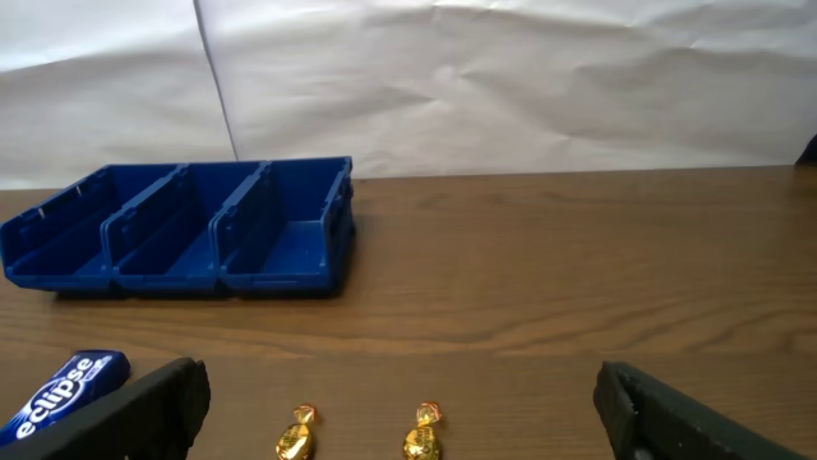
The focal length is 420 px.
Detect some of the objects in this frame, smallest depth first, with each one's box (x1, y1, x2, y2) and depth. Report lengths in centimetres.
1. blue eclipse gum pack: [0, 350, 130, 446], 28.8 cm
2. blue plastic bin: [0, 157, 355, 294], 45.3 cm

